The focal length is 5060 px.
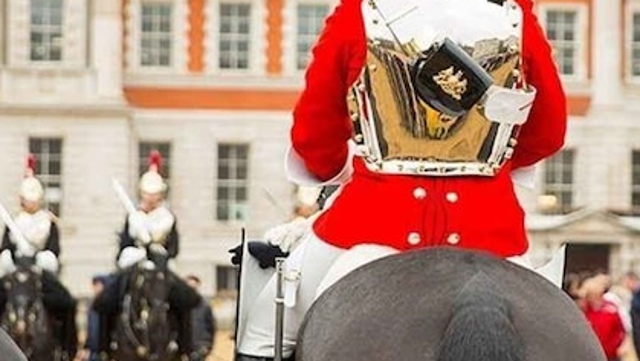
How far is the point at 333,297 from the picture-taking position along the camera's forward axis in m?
12.7

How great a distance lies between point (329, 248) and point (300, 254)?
0.13 m

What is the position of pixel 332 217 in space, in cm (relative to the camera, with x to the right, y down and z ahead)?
(3, 10, 1395)

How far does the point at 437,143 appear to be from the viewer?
13824 mm

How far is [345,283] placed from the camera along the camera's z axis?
41.6 ft

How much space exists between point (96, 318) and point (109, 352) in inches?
42.5

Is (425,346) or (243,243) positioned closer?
(425,346)

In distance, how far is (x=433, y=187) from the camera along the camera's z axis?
13.8 meters

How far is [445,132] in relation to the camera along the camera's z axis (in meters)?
13.8

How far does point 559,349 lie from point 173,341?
3188cm

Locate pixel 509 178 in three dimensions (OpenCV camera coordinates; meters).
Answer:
(0.53, -0.01, 14.20)

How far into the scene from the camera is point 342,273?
13495 millimetres

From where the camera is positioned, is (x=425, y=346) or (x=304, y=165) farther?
(x=304, y=165)

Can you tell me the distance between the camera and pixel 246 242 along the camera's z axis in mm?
14766

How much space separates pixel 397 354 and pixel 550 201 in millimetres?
18527

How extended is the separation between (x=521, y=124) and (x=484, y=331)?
107 inches

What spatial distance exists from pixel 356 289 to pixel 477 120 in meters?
1.49

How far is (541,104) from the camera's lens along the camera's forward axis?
46.7 feet

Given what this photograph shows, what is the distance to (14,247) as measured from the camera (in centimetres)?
4309

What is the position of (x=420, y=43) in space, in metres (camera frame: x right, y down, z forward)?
(0.27, -0.37, 13.76)

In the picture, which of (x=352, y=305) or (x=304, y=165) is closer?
(x=352, y=305)
